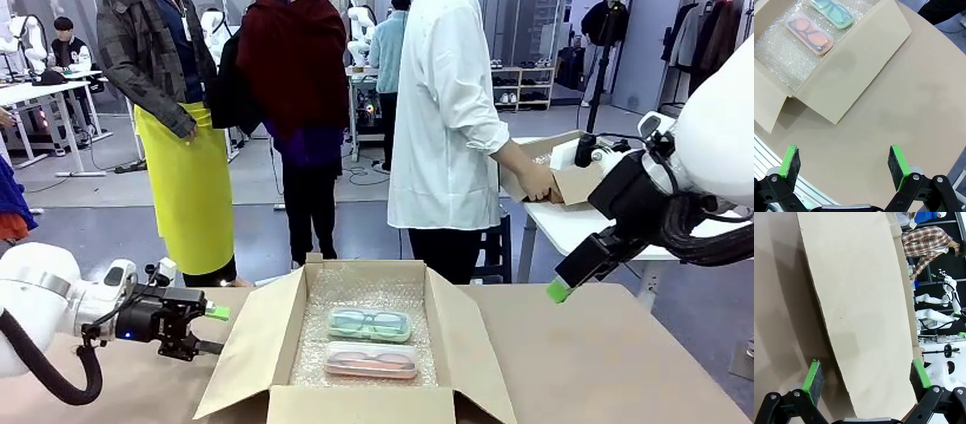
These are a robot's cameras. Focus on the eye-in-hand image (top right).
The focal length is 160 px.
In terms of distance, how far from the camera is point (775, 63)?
0.392 metres

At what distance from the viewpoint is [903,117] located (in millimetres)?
407

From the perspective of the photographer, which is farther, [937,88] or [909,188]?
[937,88]

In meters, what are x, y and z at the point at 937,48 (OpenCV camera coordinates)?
(0.239, -0.175, 0.429)

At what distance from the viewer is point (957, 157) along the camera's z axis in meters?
0.408

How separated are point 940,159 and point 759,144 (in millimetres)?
519

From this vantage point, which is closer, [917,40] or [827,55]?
[827,55]

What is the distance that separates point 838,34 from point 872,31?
0.110m

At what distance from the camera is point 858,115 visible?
402 mm

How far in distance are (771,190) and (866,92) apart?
1.136 ft

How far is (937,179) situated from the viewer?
90 millimetres

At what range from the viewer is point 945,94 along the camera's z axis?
1.374 ft

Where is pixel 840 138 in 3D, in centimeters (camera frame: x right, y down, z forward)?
(-4.8, 8.2, 39.6)

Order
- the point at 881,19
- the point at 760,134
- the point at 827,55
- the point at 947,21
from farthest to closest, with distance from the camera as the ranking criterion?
the point at 947,21 → the point at 760,134 → the point at 881,19 → the point at 827,55

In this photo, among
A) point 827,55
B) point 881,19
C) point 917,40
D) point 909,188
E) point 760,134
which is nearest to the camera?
point 909,188

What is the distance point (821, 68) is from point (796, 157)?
22.4 cm

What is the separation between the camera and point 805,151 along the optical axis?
389 millimetres

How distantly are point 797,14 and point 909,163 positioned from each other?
1.769 ft

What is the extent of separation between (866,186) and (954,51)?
0.485 metres

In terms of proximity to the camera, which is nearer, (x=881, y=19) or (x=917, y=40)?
(x=881, y=19)

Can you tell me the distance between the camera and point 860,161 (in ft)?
1.293

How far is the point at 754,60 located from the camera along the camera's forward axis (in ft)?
1.115

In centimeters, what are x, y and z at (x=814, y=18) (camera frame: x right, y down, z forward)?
(-13.2, -25.6, 40.7)
